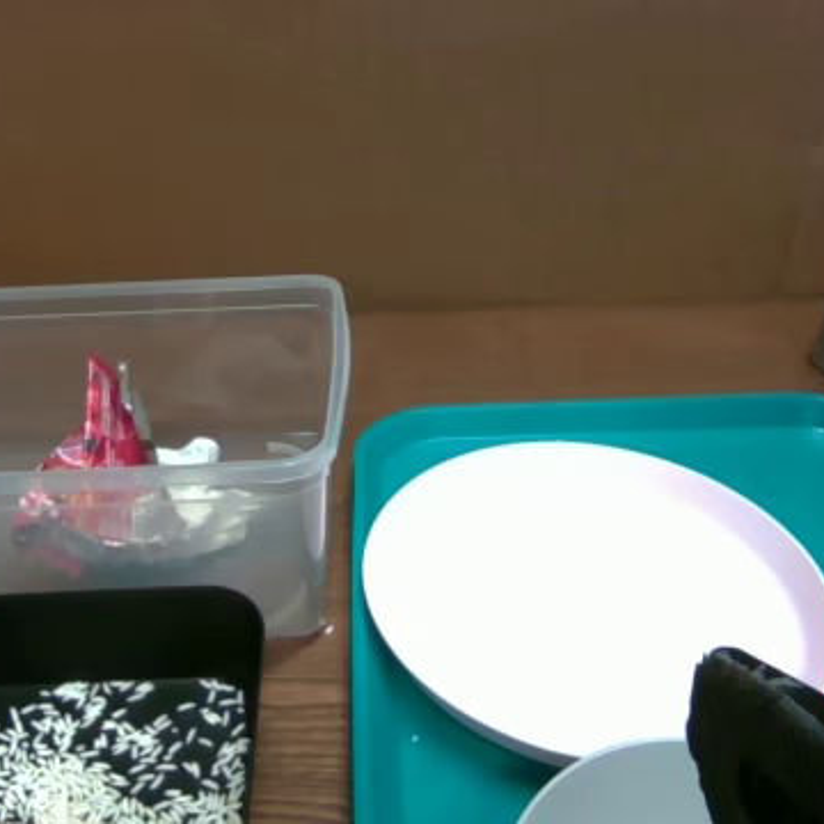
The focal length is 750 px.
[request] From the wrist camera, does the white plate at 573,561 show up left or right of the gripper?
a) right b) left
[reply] a
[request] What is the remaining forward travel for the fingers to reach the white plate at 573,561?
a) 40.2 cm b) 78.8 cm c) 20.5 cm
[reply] c
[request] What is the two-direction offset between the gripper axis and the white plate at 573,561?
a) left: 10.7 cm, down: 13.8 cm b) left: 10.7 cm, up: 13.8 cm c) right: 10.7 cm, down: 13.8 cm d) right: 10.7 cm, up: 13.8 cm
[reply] c
